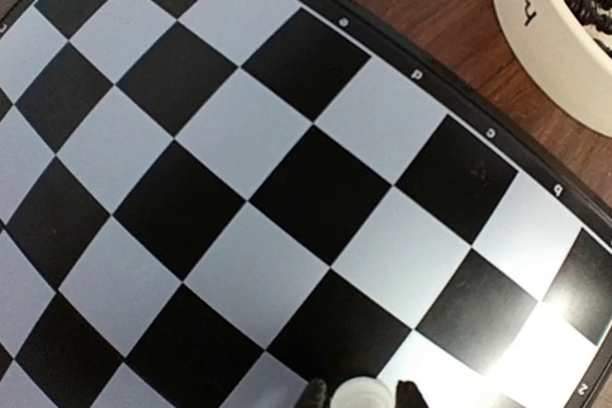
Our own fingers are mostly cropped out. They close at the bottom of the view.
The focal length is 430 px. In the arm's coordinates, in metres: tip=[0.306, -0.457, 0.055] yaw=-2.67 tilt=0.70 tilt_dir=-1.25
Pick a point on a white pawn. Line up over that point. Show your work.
White pawn: pixel (363, 406)
Going straight down, the gripper lands at: (356, 385)
Error right in the picture ≈ 0.002 m
Error up in the picture ≈ -0.005 m
Picture right, in the arm's axes = (cos(yaw), sin(yaw)) = (cos(-2.67), sin(-2.67)) = (-0.891, -0.454)
Picture up, in the arm's axes = (-sin(yaw), cos(yaw)) = (0.454, -0.891)
Move = error right × picture right + error up × picture up = 0.002 × (-0.891, -0.454) + (-0.005) × (0.454, -0.891) = (-0.004, 0.004) m
Goal = tip + move = (0.306, -0.457) + (-0.004, 0.004) = (0.302, -0.453) m
Length of the move = √((-0.004)² + 0.004²) = 0.006 m
Lined up to begin with (within 0.02 m)? 0.006 < 0.02, so yes
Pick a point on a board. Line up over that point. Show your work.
Board: pixel (222, 197)
Going straight down, the gripper lands at: (356, 385)
Error right in the picture ≈ -0.040 m
Error up in the picture ≈ 0.053 m
Picture right, in the arm's axes = (cos(yaw), sin(yaw)) = (cos(-2.67), sin(-2.67)) = (-0.891, -0.454)
Picture up, in the arm's axes = (-sin(yaw), cos(yaw)) = (0.454, -0.891)
Move = error right × picture right + error up × picture up = -0.040 × (-0.891, -0.454) + 0.053 × (0.454, -0.891) = (0.060, -0.029) m
Goal = tip + move = (0.306, -0.457) + (0.060, -0.029) = (0.366, -0.486) m
Length of the move = √(0.060² + (-0.029)²) = 0.067 m
Lined up to begin with (within 0.02 m)? 0.067 ≥ 0.02, so no
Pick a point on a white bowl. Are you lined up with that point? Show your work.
White bowl: pixel (556, 51)
Going straight down, the gripper lands at: (356, 385)
Error right in the picture ≈ 0.076 m
Error up in the picture ≈ 0.111 m
Picture right, in the arm's axes = (cos(yaw), sin(yaw)) = (cos(-2.67), sin(-2.67)) = (-0.891, -0.454)
Picture up, in the arm's axes = (-sin(yaw), cos(yaw)) = (0.454, -0.891)
Move = error right × picture right + error up × picture up = 0.076 × (-0.891, -0.454) + 0.111 × (0.454, -0.891) = (-0.017, -0.133) m
Goal = tip + move = (0.306, -0.457) + (-0.017, -0.133) = (0.289, -0.590) m
Length of the move = √((-0.017)² + (-0.133)²) = 0.134 m
Lined up (within 0.02 m)? 0.134 ≥ 0.02, so no
